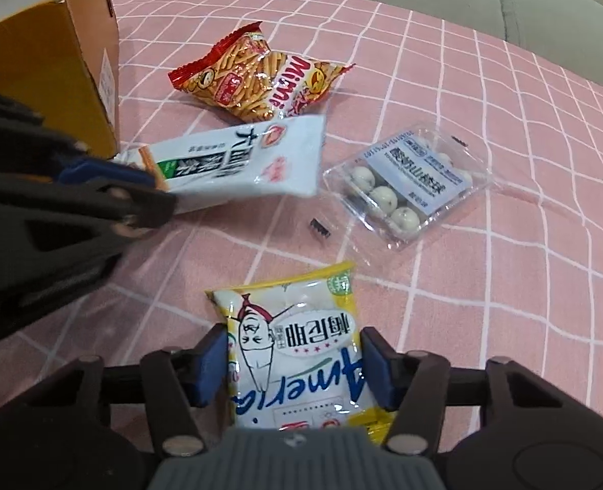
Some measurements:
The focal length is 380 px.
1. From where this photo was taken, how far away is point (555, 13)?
18 inches
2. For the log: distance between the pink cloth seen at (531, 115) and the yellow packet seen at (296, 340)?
11 inches
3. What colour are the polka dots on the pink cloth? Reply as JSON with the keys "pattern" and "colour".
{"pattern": "grid lines, not polka dots", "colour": "white"}
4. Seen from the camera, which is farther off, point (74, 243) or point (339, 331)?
point (339, 331)
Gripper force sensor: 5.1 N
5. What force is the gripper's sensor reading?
The gripper's force sensor reads 5.1 N.
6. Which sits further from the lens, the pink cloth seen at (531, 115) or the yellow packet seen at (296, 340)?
the pink cloth
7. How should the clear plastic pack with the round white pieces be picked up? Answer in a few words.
Gently, without crushing it.
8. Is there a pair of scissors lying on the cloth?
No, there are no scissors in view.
